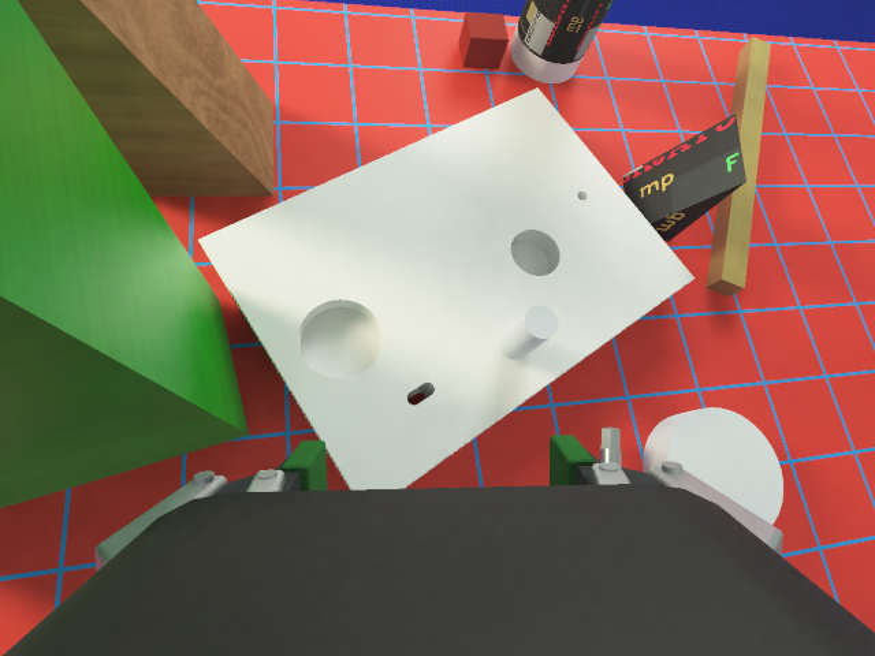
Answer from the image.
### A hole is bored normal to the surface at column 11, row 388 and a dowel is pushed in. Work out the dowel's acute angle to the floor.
About 0°

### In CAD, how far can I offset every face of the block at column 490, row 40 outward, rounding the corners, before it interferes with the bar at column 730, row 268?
About 0.155 m

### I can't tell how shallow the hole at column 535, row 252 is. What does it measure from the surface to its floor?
About 0.013 m

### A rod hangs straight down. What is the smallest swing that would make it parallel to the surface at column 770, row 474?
About 90°

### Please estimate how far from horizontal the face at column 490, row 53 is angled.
About 90°

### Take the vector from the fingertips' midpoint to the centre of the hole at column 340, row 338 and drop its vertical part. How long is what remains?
About 0.063 m

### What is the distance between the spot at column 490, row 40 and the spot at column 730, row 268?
About 0.187 m

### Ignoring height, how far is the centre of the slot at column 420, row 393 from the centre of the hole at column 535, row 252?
About 0.090 m

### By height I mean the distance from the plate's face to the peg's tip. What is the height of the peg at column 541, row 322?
About 0.032 m

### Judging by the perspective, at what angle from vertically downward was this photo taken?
About 21°

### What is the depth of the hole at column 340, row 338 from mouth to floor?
About 0.009 m

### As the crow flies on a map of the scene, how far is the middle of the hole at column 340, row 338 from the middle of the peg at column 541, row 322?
About 0.076 m

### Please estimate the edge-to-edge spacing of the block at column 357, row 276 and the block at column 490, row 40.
About 0.037 m

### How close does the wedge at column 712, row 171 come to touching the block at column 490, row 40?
About 0.101 m

